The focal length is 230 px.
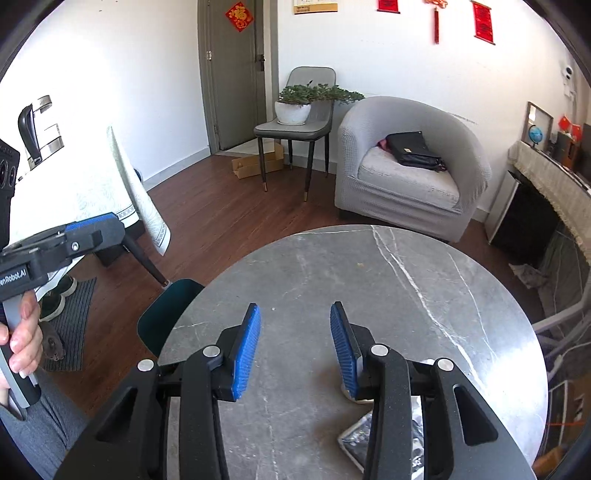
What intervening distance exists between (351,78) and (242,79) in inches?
56.44

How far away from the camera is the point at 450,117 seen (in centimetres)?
89.6

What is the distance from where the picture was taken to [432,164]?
2.988ft

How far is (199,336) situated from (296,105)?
126.8 cm

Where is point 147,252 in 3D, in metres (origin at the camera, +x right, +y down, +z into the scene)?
(-0.804, 0.018, 1.049)

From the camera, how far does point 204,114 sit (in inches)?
71.85

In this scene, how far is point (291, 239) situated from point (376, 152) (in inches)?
38.66

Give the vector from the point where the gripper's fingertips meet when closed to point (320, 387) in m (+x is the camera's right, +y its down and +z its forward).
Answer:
(0.021, 0.085, 0.042)

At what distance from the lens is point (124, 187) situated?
450 mm

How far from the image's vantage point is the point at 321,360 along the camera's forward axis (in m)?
0.191

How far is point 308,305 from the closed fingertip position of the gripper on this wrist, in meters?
0.111

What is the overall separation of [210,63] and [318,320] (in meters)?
2.407

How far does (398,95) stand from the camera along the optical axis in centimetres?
106.8

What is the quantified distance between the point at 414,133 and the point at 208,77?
6.182ft

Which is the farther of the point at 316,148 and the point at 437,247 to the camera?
the point at 316,148

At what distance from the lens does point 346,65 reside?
107.9 centimetres

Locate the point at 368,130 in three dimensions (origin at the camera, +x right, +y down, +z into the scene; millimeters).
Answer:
(352, -571, 941)

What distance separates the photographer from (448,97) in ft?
2.965

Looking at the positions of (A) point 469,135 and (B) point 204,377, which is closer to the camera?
(B) point 204,377

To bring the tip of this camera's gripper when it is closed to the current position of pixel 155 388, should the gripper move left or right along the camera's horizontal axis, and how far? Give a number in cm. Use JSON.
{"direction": "left", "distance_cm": 4.9}

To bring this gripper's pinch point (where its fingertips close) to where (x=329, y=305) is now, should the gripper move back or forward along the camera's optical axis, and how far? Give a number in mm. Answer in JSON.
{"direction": "forward", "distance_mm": 106}

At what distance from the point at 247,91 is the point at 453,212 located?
2376 millimetres

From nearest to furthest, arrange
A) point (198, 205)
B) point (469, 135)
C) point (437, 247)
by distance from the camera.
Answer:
point (437, 247) < point (469, 135) < point (198, 205)

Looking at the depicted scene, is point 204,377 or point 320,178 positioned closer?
point 204,377

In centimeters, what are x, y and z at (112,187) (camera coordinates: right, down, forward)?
(-46.0, -15.5, 41.7)

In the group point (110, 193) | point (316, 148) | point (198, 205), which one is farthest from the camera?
point (316, 148)

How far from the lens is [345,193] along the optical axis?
1.030 metres
